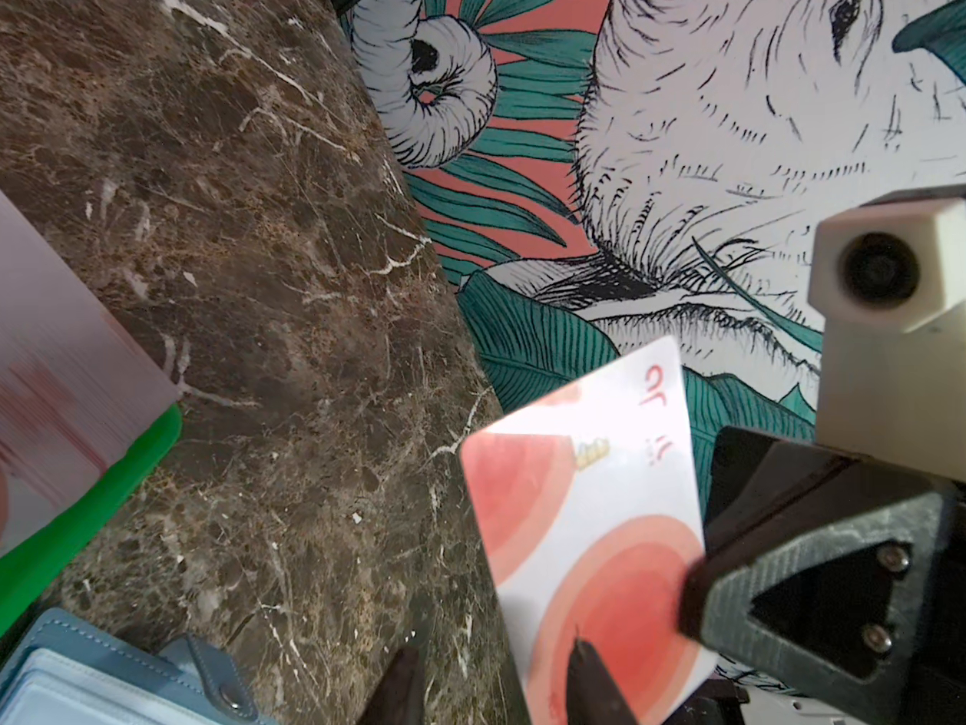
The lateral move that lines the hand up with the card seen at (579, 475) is 15mm to the right.
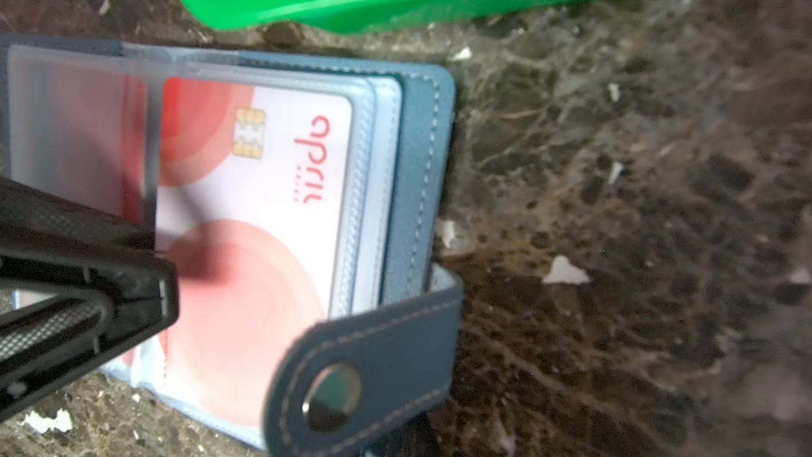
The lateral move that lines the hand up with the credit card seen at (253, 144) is 32mm to the left.
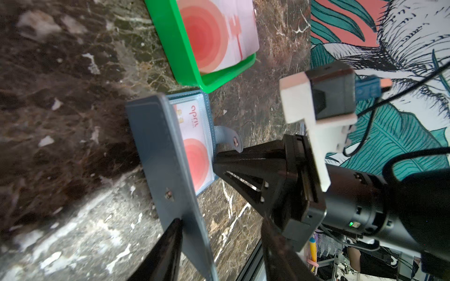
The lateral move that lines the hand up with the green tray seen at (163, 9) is 39mm to the left.
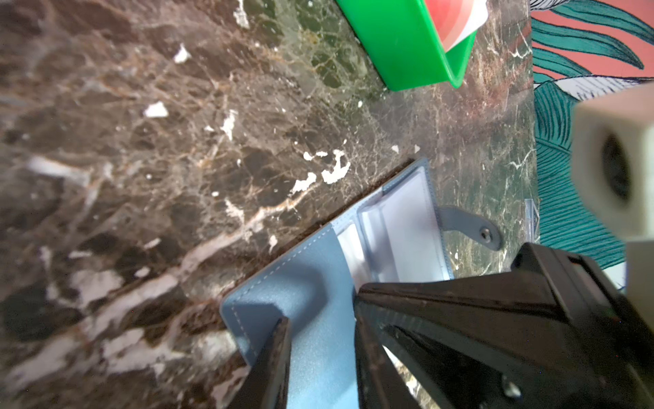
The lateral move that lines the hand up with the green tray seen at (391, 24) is 35mm to the right.
